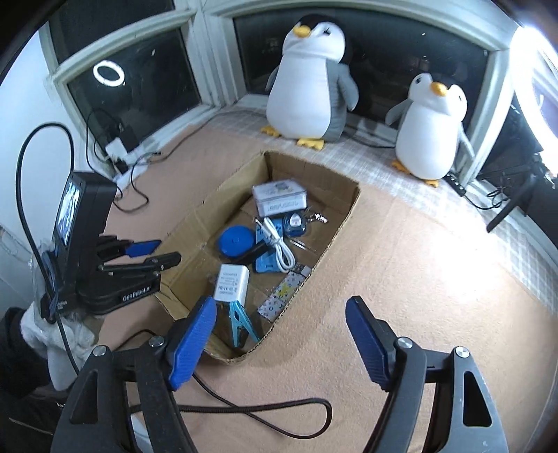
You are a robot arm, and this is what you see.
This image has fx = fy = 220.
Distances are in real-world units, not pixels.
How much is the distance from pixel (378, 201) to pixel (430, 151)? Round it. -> 0.14 meters
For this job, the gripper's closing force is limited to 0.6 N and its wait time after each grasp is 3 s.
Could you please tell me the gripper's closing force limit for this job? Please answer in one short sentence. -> The gripper's closing force is limited to 0.6 N.
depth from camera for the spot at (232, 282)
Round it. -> 0.24 meters
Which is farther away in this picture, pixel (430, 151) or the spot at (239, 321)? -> Pixel (430, 151)
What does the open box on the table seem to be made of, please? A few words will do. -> Brown cardboard
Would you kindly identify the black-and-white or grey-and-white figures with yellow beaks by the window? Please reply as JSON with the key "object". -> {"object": "plush penguins"}
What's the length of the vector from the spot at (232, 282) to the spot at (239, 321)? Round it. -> 0.05 meters
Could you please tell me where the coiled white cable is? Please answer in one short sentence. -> The coiled white cable is inside the open box on the table.
